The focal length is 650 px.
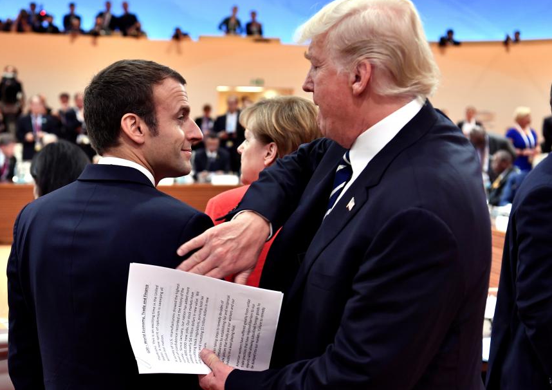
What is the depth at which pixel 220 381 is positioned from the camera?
1.27 m

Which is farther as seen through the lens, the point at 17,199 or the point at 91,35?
the point at 91,35

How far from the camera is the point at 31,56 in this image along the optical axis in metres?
14.5

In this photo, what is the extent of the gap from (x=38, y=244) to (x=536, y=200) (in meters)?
1.25

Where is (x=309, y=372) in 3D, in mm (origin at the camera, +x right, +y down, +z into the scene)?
(61, 323, 1178)

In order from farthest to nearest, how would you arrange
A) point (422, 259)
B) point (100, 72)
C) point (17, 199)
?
point (17, 199) → point (100, 72) → point (422, 259)

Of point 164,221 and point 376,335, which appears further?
point 164,221

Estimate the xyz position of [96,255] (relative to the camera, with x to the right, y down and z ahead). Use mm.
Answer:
(-399, 135, 1433)

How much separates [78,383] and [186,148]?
0.64m

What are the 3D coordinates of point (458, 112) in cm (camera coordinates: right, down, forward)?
(462, -208, 1644)

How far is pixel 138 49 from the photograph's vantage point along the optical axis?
14.8m

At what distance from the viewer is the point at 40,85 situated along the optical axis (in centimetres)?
1469

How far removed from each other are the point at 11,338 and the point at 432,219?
3.81ft

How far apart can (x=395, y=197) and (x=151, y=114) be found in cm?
74

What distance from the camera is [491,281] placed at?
152 inches

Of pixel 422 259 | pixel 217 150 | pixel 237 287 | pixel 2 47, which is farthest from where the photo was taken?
pixel 2 47

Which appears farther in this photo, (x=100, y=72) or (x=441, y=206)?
(x=100, y=72)

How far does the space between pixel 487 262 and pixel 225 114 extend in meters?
12.1

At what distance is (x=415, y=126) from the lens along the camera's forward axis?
1.28 meters

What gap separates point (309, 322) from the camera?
49.7 inches

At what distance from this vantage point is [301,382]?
1182mm

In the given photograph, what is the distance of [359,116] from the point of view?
1309 mm

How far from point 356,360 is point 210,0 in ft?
57.1
